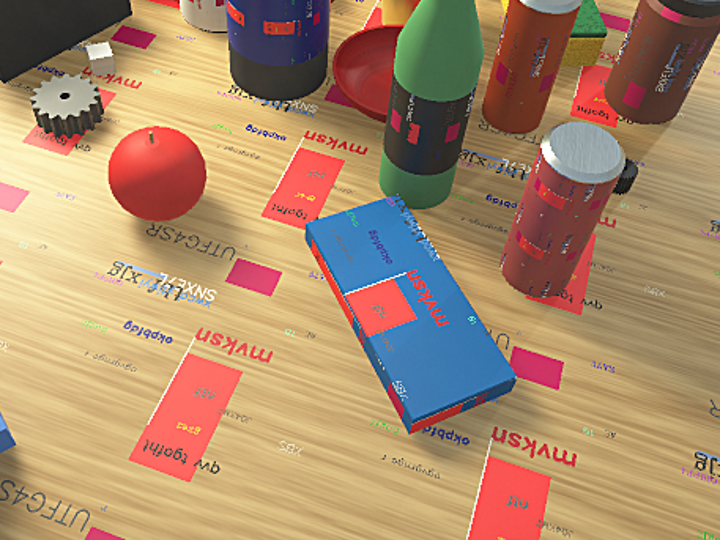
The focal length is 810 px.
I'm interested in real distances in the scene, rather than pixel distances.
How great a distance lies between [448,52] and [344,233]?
0.500 ft

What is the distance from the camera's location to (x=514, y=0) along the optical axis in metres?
0.603

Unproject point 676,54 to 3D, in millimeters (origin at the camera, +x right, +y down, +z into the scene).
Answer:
(256, -174, 646)

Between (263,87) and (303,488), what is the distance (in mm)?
350

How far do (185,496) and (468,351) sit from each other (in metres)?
0.202

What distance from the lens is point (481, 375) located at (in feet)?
1.743

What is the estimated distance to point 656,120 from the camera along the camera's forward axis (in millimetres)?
705

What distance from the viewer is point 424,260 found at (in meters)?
0.583

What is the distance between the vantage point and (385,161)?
622 mm

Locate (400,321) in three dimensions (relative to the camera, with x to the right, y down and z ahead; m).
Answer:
(0.028, 0.035, 0.551)

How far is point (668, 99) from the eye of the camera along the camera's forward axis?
0.686m

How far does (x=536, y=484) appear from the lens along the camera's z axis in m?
0.514

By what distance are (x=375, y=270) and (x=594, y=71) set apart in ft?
1.098

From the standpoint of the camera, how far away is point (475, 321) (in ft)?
1.822
